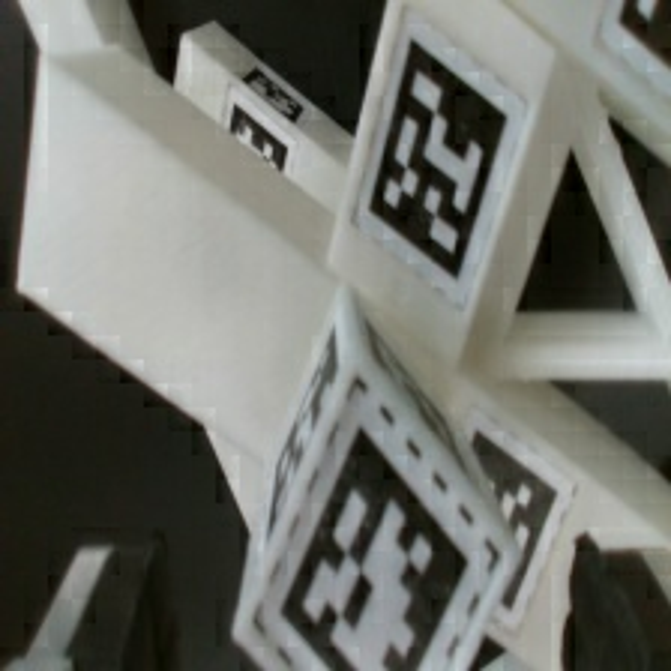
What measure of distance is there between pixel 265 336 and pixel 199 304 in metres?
0.015

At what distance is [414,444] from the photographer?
0.067 metres

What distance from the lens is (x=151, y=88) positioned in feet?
0.374

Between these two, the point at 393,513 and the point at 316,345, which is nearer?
the point at 393,513

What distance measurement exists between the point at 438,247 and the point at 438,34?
0.023 m

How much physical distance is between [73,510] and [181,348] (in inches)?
6.80

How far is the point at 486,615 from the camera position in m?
0.071

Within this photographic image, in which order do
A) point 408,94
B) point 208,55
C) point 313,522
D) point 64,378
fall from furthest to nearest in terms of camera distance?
point 64,378, point 208,55, point 408,94, point 313,522

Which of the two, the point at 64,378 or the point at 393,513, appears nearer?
the point at 393,513

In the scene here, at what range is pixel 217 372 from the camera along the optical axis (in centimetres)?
10.3

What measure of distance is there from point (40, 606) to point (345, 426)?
254 mm

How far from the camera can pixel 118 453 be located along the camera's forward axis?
0.228 meters

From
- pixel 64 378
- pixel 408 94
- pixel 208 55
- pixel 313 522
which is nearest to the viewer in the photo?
pixel 313 522

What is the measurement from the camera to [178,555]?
236 mm

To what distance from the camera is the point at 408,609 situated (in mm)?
70

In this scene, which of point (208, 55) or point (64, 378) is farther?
point (64, 378)

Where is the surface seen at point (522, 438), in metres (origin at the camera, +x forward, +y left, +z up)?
(0.103, -0.040, -0.013)

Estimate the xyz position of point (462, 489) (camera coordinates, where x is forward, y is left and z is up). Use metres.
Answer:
(0.068, -0.018, -0.013)

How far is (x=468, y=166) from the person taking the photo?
0.093 meters

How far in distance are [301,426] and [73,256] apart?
5.6cm

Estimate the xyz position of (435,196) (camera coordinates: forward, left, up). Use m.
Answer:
(0.095, -0.019, 0.015)

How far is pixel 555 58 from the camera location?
0.293ft

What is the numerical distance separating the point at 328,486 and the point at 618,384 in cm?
17.6
